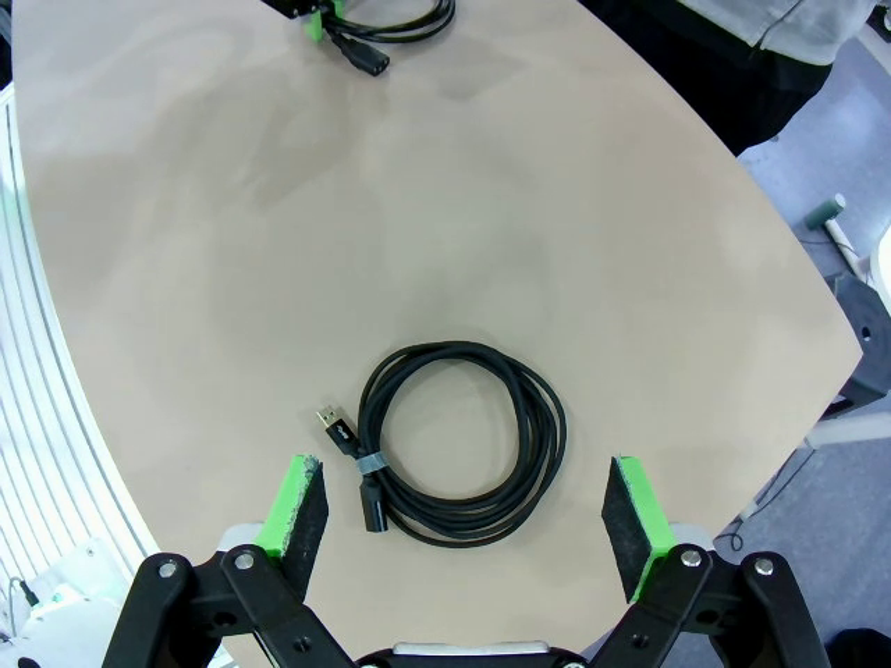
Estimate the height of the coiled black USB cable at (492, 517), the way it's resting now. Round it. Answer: 1 inch
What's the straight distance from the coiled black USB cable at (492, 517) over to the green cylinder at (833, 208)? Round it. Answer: 65 inches
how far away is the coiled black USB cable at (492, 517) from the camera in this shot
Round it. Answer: 13 inches
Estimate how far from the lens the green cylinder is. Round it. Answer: 49 inches
